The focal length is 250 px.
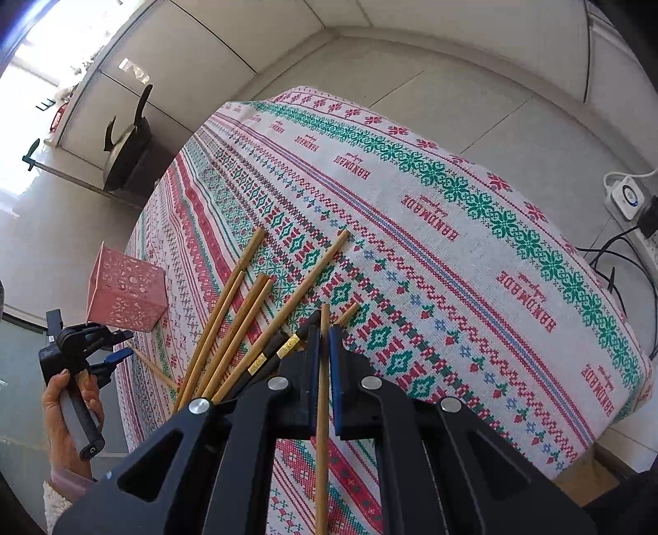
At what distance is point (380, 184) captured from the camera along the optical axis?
15.4 cm

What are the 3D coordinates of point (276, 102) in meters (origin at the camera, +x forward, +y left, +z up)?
(0.280, 0.064, 0.226)

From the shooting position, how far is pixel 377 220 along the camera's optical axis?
0.150 m

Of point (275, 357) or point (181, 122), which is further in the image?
point (181, 122)

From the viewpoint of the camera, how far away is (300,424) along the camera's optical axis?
6.4 cm

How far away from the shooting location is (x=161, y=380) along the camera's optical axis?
241mm

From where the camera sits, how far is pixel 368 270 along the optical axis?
146mm

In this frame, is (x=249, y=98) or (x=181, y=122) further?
(x=249, y=98)

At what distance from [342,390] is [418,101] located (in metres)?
0.647

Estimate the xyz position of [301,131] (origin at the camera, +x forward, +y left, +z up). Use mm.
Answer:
(225, 24, 139)

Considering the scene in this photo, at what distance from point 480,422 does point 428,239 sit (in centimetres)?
9.9

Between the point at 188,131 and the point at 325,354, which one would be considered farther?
the point at 188,131

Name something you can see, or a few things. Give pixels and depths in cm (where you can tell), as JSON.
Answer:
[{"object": "dark pan", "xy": [128, 144], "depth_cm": 60.0}, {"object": "tablecloth", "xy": [452, 231], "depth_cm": 12.4}, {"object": "holder", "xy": [128, 292], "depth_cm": 22.5}, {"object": "white power strip", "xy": [629, 198]}]

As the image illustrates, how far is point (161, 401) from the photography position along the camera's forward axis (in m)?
0.232

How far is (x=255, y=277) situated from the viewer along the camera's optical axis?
7.63 inches

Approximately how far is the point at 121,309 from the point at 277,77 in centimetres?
118.5

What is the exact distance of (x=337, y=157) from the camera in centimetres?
18.3

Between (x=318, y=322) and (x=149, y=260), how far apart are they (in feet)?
1.138
